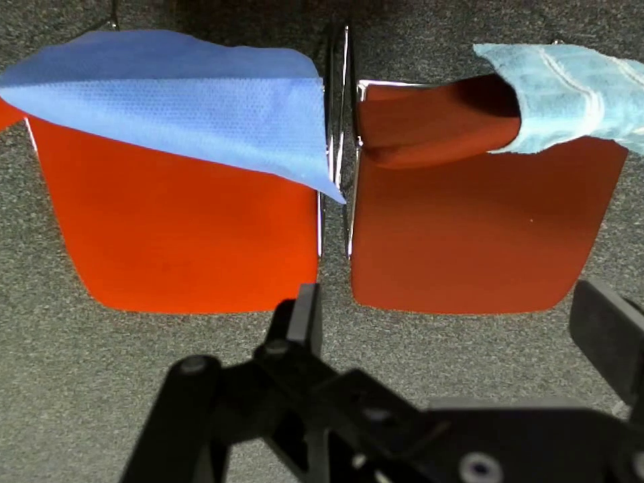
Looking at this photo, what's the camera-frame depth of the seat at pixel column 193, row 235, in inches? Relative to the camera, the seat at pixel column 193, row 235 sits at a depth of 31.9 inches.
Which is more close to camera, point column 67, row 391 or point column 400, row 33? Of point column 67, row 391 and point column 400, row 33, nearest the camera position is point column 400, row 33.
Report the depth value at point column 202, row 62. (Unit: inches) The camera is separated from point column 202, row 62 by 16.6 inches.
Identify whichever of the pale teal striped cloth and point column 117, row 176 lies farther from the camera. For the pale teal striped cloth versus point column 117, row 176, the deeper object is point column 117, row 176.
